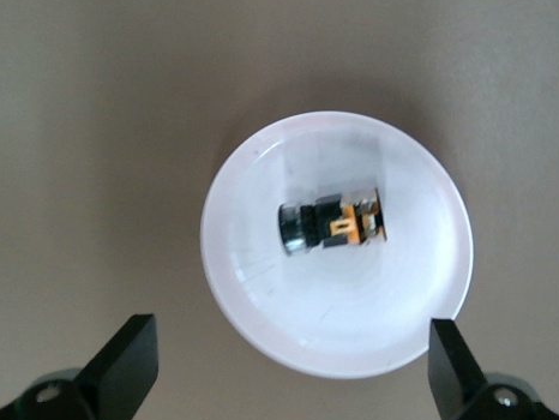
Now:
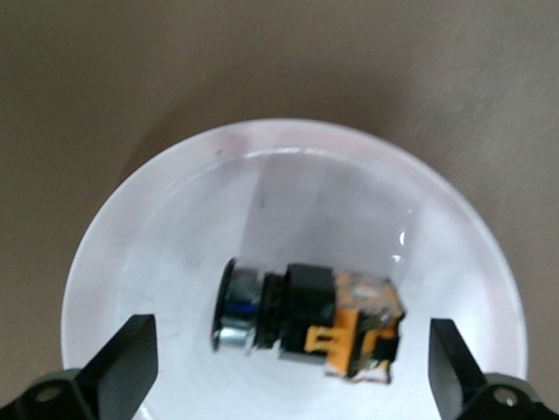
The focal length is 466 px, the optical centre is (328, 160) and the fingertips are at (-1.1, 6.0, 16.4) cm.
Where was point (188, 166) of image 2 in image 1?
[242, 166]
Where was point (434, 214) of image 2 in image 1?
[387, 141]
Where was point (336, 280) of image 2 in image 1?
[343, 197]
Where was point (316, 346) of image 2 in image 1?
[337, 231]
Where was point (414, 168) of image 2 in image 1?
[363, 119]
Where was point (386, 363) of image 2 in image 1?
[381, 228]
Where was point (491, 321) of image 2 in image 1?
[439, 187]
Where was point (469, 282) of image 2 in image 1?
[419, 172]
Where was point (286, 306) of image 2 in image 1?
[316, 217]
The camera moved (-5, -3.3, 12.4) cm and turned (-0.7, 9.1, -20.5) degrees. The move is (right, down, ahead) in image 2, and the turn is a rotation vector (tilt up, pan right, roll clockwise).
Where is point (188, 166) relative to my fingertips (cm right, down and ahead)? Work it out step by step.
In image 1: (242, 166)
Lens distortion: small
With the camera's turn undone = (242, 166) rotated by (0.7, -9.1, 20.5) degrees = (169, 115)
Disparity in y = 115 - 166 = -51 px
Pixels from centre = 115 - 160 = -45 px
Depth = (focal length * move down - pixels from centre * move ahead) / disparity = (466 * (-3.3) - (-45) * 12.4) / (-51) = (-1537.8 - (-558)) / (-51) = -979.8 / (-51) = 19.2 cm
Right of the camera = (x - centre x) * depth / focal length = (188 - 328) * 19.2 / 466 = -5.8 cm
Down from the camera = (y - centre y) * depth / focal length = (166 - 160) * 19.2 / 466 = 0.2 cm
From the fingertips = (right, down, depth) - fingertips = (-5.8, 0.2, 19.2) - (-1.1, 6.0, 16.4) = (-4.7, -5.8, 2.8) cm
Between the fingers? no
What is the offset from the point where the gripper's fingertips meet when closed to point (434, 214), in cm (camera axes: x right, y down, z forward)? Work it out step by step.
In image 1: (387, 141)
Lens distortion: small
With the camera's turn undone = (387, 141) rotated by (0.7, -9.1, 20.5) degrees = (318, 144)
Disparity in x = 318 - 434 = -116 px
Pixels from centre = 318 - 328 = -10 px
Depth = (focal length * move right - pixels from centre * move ahead) / disparity = (466 * (-5) - (-10) * 12.4) / (-116) = (-2330 - (-124)) / (-116) = -2206 / (-116) = 19.0 cm
Right of the camera = (x - centre x) * depth / focal length = (434 - 328) * 19.0 / 466 = 4.3 cm
Down from the camera = (y - centre y) * depth / focal length = (214 - 160) * 19.0 / 466 = 2.2 cm
From the fingertips = (right, down, depth) - fingertips = (4.3, 2.2, 19.0) - (-1.1, 6.0, 16.4) = (5.4, -3.8, 2.6) cm
Between the fingers? no
